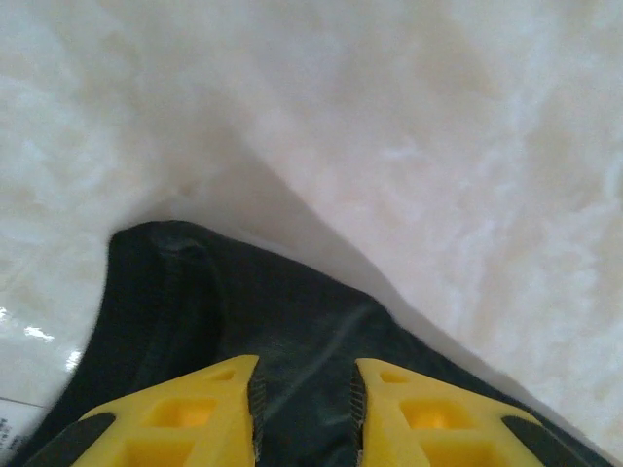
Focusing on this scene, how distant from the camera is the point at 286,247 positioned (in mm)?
149

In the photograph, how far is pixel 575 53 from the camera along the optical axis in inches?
6.65

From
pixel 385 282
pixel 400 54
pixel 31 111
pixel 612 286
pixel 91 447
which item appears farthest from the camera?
pixel 612 286

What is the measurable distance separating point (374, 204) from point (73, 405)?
13.4cm

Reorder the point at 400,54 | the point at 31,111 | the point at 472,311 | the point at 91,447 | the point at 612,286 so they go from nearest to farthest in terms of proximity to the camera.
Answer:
the point at 91,447, the point at 31,111, the point at 400,54, the point at 472,311, the point at 612,286

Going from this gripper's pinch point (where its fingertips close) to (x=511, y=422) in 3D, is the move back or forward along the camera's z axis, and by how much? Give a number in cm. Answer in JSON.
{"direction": "back", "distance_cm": 3.2}

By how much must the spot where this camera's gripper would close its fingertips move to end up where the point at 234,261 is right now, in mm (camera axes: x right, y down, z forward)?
(-26, -25, 44)

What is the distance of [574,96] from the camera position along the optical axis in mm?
176

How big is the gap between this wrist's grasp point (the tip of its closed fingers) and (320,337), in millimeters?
68

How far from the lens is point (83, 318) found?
13.0 cm

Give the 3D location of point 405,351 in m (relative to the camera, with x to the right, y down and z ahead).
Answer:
(0.048, 0.054, 0.181)

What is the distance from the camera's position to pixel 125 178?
0.122 metres

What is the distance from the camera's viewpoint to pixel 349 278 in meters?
0.163

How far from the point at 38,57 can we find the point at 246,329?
0.355ft

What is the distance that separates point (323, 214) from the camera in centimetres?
15.0

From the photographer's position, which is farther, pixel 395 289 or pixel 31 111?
pixel 395 289

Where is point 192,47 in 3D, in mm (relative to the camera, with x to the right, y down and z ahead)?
(-35, -58, 117)

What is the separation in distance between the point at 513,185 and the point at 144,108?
0.161 m

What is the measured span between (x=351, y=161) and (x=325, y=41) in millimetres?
43

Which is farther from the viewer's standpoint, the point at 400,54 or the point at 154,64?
the point at 400,54

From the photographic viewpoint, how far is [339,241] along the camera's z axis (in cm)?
15.6

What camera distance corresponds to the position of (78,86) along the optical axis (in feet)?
0.362

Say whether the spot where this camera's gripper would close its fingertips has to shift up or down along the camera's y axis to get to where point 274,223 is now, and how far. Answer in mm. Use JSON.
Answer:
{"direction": "up", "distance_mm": 39}

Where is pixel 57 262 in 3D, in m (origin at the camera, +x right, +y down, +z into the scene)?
(-0.079, 0.008, 0.122)

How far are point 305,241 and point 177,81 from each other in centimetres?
7.2

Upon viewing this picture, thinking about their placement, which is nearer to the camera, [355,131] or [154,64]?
[154,64]

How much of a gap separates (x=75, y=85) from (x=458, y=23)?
0.136 meters
